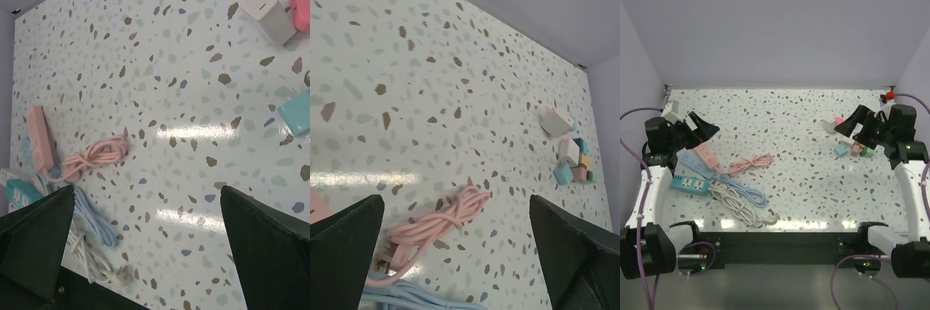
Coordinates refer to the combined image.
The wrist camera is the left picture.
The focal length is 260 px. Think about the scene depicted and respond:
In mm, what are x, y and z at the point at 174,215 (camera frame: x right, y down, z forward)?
(33, 103, 434)

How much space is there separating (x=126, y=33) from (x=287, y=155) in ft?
1.248

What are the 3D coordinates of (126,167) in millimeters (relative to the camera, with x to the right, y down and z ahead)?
(-56, 25, 501)

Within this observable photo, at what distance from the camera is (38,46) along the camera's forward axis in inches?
27.93

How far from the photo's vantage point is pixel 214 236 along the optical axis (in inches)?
15.42

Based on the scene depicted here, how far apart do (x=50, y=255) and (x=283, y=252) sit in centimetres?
9.3

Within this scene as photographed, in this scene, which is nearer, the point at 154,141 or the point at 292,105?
the point at 292,105

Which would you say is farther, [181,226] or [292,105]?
[181,226]

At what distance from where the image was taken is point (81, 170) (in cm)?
57.9

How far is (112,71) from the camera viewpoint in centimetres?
53.0

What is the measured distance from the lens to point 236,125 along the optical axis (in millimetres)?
377

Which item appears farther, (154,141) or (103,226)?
(103,226)

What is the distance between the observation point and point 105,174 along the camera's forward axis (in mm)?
535

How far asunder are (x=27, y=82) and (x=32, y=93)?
0.051 metres

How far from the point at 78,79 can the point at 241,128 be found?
1.320 feet

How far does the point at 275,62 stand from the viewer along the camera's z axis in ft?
1.141

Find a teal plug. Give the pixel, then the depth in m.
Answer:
[302, 111], 0.304 m

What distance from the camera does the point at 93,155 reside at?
52.0 cm
